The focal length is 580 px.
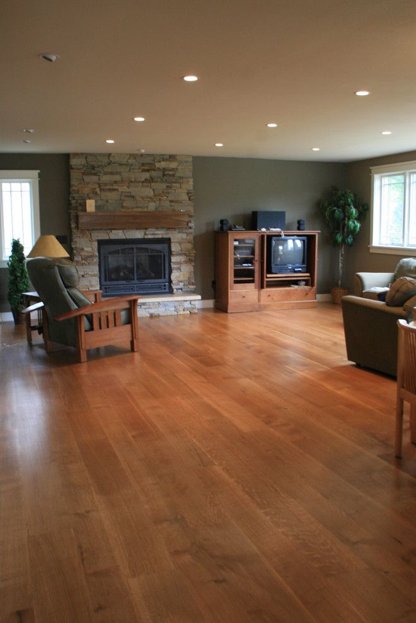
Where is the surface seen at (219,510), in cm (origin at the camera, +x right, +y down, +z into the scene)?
(5, 97, 283)

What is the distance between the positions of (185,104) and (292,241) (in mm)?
4810

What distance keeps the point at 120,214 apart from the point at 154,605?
23.6ft

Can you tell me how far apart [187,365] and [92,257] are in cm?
368

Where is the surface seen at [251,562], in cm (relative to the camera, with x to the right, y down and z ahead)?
(18, 103, 238)

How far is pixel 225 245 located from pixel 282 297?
1.32 m

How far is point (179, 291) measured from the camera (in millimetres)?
9359

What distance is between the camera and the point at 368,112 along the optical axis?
5559mm

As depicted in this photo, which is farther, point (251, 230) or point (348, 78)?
point (251, 230)

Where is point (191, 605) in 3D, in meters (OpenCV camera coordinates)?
(-0.06, 1.07, 2.11)

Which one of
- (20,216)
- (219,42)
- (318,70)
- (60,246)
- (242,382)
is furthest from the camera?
(20,216)

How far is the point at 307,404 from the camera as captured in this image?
14.7ft

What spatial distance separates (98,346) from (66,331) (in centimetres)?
37

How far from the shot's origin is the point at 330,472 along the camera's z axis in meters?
3.24

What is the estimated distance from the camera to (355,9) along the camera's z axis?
9.57 feet

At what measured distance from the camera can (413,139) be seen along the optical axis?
7.51 metres

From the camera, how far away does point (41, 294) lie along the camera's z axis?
616 centimetres

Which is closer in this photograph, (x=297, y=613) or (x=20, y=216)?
(x=297, y=613)

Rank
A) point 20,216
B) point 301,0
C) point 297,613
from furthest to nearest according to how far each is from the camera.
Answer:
point 20,216
point 301,0
point 297,613

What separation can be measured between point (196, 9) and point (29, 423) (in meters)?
2.88

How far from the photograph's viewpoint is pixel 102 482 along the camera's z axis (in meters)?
3.16

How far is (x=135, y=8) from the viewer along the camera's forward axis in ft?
9.35

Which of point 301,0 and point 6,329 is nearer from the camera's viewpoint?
point 301,0
